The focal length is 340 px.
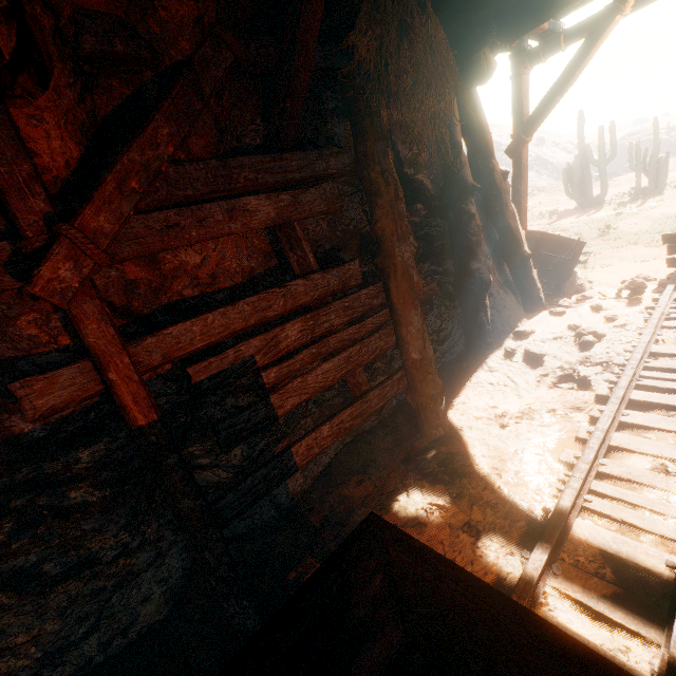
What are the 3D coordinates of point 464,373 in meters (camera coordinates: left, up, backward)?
(-1.86, -0.52, -4.98)

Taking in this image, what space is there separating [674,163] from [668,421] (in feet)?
116

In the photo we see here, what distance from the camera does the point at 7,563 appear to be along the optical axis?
7.52 feet

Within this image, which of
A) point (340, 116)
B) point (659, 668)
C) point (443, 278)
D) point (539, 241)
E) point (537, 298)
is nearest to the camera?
point (659, 668)

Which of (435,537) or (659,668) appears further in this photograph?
(435,537)

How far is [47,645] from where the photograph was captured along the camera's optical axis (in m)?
2.58

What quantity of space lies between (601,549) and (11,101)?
4.34m

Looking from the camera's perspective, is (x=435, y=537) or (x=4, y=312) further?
(x=435, y=537)

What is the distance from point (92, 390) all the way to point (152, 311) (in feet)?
2.39

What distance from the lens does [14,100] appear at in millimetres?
1586

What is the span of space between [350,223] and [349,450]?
2781mm

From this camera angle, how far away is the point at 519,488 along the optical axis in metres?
2.97

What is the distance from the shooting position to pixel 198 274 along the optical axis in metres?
2.69

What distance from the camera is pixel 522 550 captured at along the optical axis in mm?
2496

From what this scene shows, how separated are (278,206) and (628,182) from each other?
35319mm

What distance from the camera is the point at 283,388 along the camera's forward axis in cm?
286

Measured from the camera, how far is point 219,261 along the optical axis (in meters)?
2.75

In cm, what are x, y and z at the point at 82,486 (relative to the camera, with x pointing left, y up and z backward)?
(186, -108, -247)

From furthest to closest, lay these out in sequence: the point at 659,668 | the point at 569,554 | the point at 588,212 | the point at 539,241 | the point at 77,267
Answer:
the point at 588,212 > the point at 539,241 > the point at 569,554 > the point at 659,668 > the point at 77,267

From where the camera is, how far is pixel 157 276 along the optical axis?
2.53 m

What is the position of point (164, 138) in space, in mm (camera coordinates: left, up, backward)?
(955, 1095, -1858)

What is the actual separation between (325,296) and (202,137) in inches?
58.7
